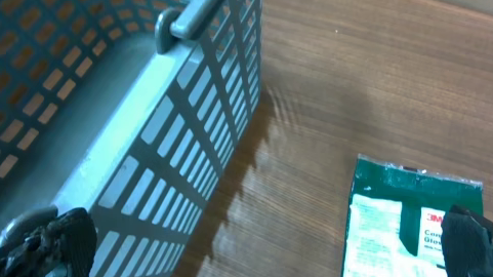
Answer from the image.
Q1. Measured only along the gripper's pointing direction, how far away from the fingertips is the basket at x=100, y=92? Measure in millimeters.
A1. 337 mm

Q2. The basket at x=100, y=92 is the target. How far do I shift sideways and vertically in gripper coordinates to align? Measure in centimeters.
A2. 22.6 cm left, 10.4 cm down

